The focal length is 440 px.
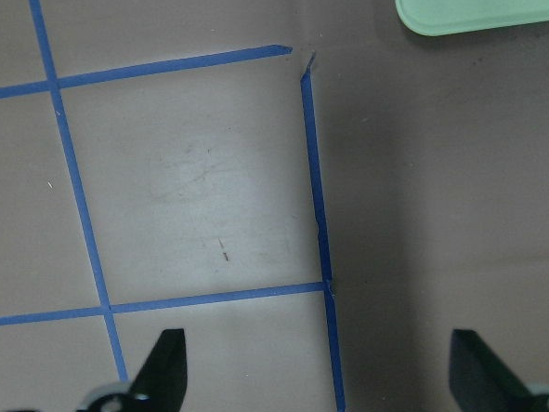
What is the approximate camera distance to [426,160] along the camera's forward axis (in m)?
0.42

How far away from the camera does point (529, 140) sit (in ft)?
1.36

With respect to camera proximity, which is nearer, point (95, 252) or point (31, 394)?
point (95, 252)

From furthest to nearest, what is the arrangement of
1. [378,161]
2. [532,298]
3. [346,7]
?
[532,298] > [378,161] > [346,7]

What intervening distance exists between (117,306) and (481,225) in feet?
1.29

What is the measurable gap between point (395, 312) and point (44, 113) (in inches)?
16.21

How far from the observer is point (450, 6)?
15.18 inches

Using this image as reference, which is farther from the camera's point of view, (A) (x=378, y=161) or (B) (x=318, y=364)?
(B) (x=318, y=364)

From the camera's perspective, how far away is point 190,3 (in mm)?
395

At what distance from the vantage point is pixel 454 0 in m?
0.38

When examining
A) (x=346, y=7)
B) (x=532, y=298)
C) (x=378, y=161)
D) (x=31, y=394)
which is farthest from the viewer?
(x=31, y=394)

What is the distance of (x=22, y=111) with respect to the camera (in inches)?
16.79

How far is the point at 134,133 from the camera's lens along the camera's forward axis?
427 mm

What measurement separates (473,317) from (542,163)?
0.569ft

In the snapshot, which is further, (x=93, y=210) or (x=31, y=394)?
(x=31, y=394)

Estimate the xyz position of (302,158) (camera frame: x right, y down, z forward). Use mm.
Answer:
(27, -47, 427)

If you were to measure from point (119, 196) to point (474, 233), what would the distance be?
1.191 feet

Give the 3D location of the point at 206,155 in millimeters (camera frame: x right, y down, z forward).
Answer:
(-67, -50, 430)

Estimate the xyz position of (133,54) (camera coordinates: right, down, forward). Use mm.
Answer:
(-133, -143, 408)

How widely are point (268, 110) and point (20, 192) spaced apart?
269 mm

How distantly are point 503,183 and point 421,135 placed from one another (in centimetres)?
9.7

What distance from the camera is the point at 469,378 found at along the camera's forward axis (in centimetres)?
12.4

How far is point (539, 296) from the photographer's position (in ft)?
1.49
